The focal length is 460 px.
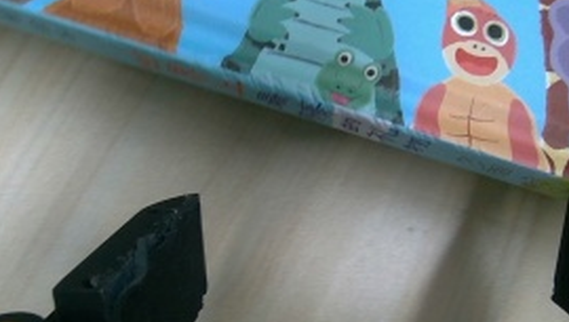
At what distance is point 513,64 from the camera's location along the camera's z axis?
85mm

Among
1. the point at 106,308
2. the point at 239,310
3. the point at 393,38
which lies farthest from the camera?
the point at 239,310

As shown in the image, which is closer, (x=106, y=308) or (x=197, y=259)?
(x=106, y=308)

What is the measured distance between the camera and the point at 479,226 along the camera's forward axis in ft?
0.391

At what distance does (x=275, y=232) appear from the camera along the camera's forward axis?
11.7cm

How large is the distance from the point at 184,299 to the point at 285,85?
0.042 metres

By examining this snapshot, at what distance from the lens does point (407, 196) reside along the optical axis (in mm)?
121

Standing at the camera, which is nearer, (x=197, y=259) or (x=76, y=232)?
(x=197, y=259)

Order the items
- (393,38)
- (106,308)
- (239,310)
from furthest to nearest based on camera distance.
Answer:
(239,310) > (393,38) > (106,308)

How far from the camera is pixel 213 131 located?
123 millimetres

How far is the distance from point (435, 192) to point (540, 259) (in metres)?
0.035

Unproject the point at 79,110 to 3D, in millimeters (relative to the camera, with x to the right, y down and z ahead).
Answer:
(-51, -13, 124)

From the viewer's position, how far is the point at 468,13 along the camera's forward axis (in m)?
0.089

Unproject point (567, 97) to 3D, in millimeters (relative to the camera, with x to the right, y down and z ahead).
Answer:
(55, -12, 84)

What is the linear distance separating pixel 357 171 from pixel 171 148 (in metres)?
0.048

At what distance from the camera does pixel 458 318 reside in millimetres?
113

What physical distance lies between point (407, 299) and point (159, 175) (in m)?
0.071

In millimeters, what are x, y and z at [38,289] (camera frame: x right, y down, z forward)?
(-57, 30, 113)

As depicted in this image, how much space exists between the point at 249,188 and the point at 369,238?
0.034 meters

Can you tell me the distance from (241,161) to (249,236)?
0.065 ft

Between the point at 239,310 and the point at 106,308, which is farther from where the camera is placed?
the point at 239,310

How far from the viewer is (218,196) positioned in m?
0.119

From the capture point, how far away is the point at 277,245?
0.117 meters
